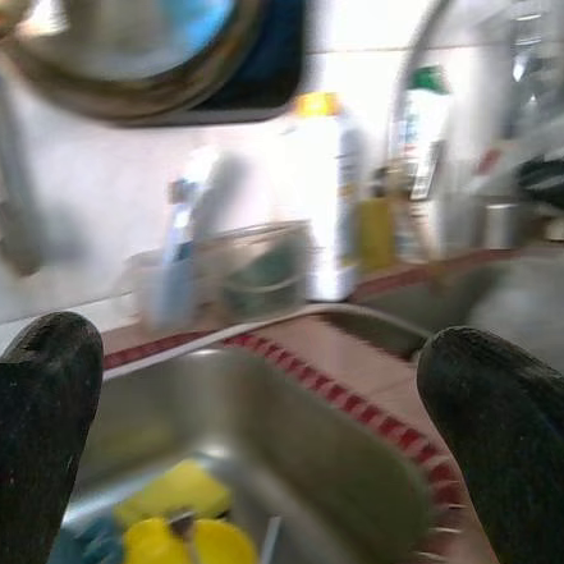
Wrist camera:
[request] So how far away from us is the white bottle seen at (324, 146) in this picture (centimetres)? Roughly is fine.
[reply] 54 cm.
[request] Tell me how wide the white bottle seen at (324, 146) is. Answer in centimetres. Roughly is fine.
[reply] 7 cm.
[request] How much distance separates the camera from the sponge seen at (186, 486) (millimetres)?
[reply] 514 mm.
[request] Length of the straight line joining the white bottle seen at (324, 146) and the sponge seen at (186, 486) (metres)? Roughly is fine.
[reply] 0.38 m.
